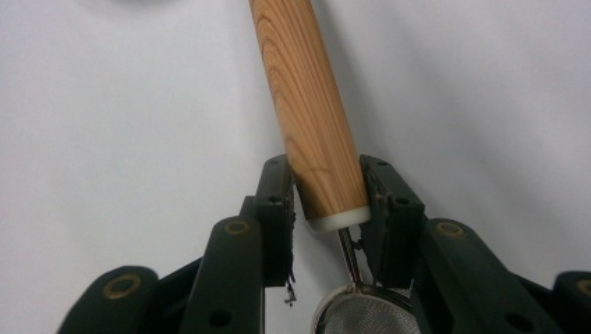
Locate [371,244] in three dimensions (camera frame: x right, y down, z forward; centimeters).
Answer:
(2.2, 2.2, 8.7)

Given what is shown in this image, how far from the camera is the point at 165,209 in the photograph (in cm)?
13.0

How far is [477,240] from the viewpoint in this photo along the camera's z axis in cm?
6.8

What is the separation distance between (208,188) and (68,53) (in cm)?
9.1

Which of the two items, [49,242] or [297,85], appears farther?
[49,242]

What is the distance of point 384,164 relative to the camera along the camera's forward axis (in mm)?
105

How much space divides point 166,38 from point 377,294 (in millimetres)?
133

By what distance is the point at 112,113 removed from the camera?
0.441ft

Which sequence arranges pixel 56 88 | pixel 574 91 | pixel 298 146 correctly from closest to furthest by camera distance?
1. pixel 298 146
2. pixel 574 91
3. pixel 56 88

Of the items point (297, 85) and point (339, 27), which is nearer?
point (297, 85)

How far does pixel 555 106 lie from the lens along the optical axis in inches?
4.62

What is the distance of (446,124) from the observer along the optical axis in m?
0.121

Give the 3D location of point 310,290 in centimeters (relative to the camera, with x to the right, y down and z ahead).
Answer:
(0.6, 5.0, 12.2)

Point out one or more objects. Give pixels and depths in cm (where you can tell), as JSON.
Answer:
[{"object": "wooden handle", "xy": [314, 110], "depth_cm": 9.4}, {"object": "small mesh strainer", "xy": [363, 315]}]

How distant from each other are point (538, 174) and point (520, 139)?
15 millimetres

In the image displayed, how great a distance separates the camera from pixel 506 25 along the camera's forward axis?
0.121m

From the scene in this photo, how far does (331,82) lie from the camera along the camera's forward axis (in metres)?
0.096

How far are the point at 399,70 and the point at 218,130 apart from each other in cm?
7.9
